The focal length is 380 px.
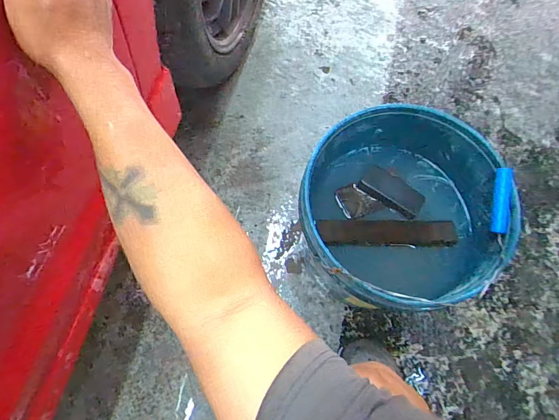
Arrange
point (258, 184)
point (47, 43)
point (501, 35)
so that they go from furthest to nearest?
point (501, 35), point (258, 184), point (47, 43)

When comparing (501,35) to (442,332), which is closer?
(442,332)

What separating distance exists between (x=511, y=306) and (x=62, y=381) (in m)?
0.889

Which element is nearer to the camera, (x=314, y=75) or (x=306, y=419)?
(x=306, y=419)

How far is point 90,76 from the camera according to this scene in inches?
12.19

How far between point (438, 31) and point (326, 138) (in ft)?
2.507

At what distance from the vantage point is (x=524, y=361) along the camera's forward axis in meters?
0.822

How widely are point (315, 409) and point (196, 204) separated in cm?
18.1

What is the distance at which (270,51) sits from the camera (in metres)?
1.033

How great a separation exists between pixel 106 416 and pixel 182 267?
1.996 ft

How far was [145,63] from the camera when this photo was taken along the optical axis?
56.1 centimetres

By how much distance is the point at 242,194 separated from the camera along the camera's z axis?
88.7cm

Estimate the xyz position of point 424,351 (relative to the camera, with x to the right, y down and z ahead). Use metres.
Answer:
(0.305, 0.297, 0.806)

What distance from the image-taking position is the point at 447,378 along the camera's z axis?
798 mm

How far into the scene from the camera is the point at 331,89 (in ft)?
3.297

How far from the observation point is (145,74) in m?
0.566

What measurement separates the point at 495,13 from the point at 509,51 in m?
0.144

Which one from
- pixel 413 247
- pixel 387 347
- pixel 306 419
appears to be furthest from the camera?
pixel 387 347

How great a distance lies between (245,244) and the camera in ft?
1.114

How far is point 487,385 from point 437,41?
0.905 m

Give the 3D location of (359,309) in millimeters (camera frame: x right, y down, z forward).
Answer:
(171, 213, 821)

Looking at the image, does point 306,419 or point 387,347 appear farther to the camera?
point 387,347

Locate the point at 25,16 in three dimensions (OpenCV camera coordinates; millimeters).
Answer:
(-191, -145, 288)
